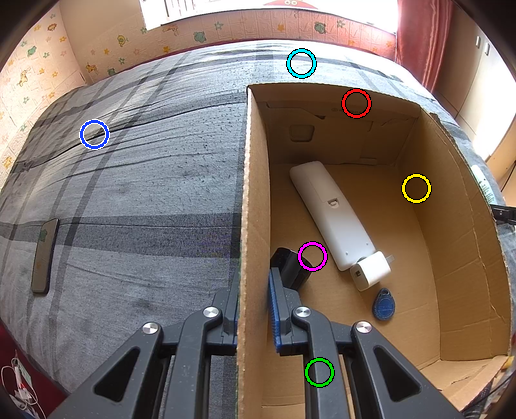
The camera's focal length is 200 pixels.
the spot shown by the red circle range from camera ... 17 centimetres.
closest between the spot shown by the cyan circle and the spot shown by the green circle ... The spot shown by the green circle.
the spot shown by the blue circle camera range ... 37 centimetres.
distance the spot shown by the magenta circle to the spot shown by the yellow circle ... 17 centimetres.
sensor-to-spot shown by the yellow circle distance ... 20 centimetres.
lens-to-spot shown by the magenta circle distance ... 19 centimetres.
